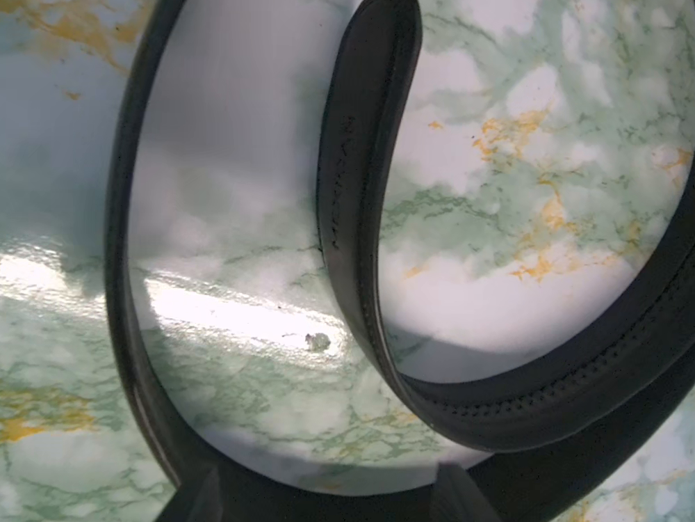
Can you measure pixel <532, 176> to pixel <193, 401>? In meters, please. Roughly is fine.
The distance is about 0.15m.

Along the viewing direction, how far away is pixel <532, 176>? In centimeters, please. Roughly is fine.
About 19cm from the camera.

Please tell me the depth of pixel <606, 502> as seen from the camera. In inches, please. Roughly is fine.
Around 12in.

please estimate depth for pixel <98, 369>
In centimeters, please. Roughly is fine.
Somewhere near 14cm.

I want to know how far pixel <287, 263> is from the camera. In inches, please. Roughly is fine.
6in from the camera.

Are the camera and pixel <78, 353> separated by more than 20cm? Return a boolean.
false

